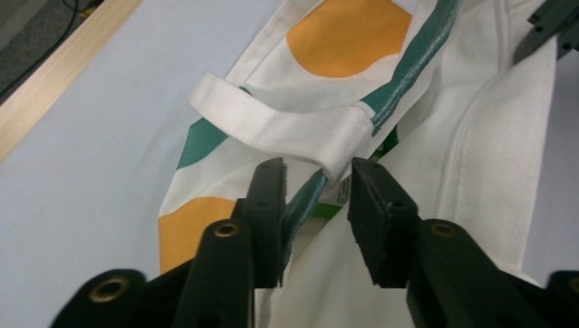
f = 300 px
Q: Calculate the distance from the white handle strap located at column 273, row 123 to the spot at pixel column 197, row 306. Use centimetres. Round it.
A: 11
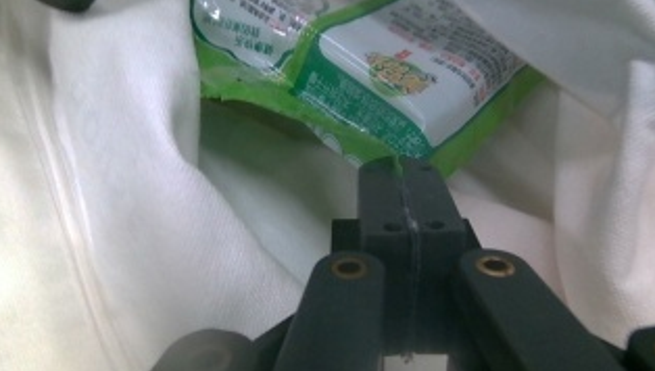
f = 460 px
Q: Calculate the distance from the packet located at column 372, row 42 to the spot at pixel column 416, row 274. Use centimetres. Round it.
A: 9
